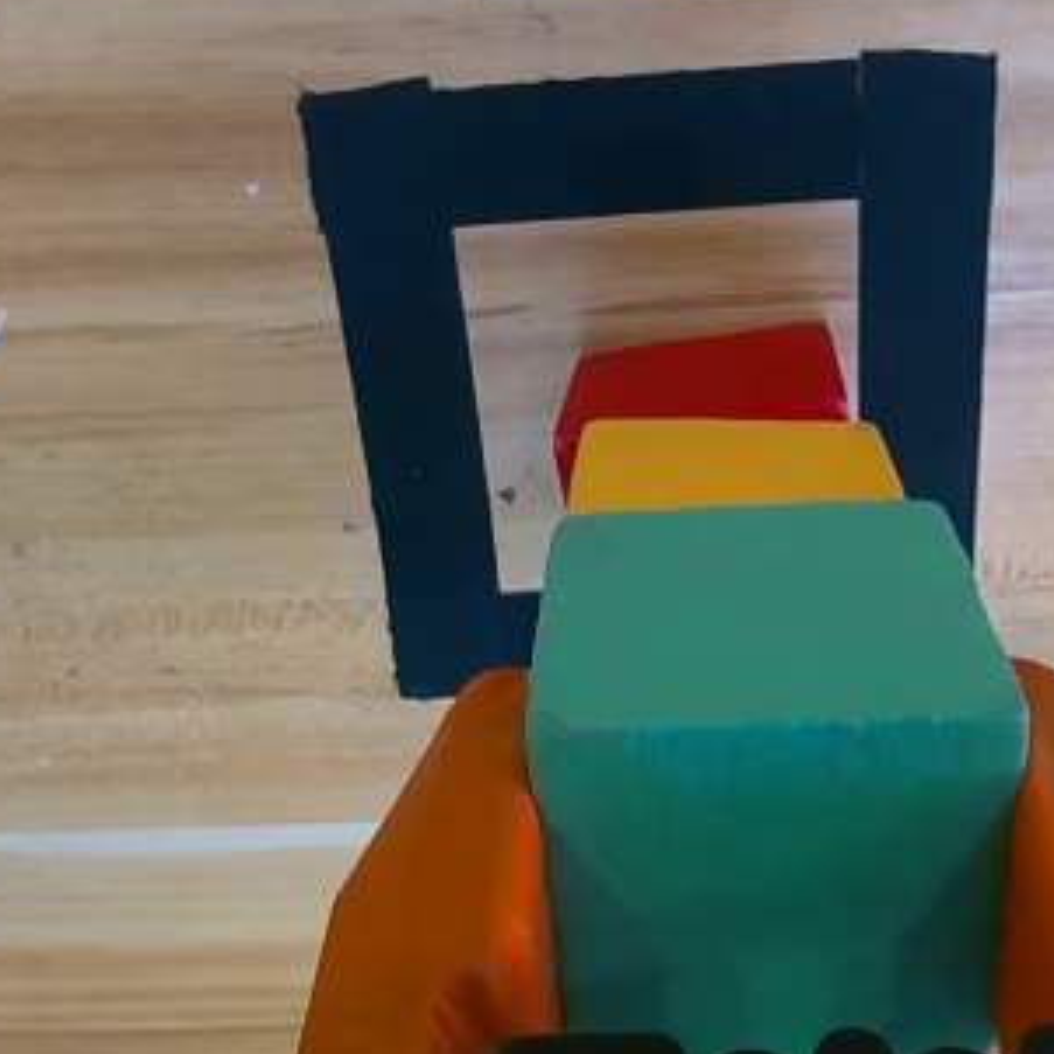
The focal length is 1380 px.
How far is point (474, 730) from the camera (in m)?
0.123
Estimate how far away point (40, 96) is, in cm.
20.5
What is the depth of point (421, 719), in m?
0.253
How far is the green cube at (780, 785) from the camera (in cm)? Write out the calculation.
Actual span ≈ 3.9 cm
Endpoints: (542, 798), (1021, 772)
Apparent span = sqrt((1021 - 542)^2 + (798 - 772)^2) = 480 px
Distance = focal length * actual span / apparent span = 1380 * 3.9 / 480 = 11.2 cm
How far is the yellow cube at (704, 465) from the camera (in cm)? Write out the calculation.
Actual span ≈ 3.9 cm
Endpoints: (572, 465), (894, 465)
Apparent span = 894 - 572 = 322 px
Distance = focal length * actual span / apparent span = 1380 * 3.9 / 322 = 16.7 cm
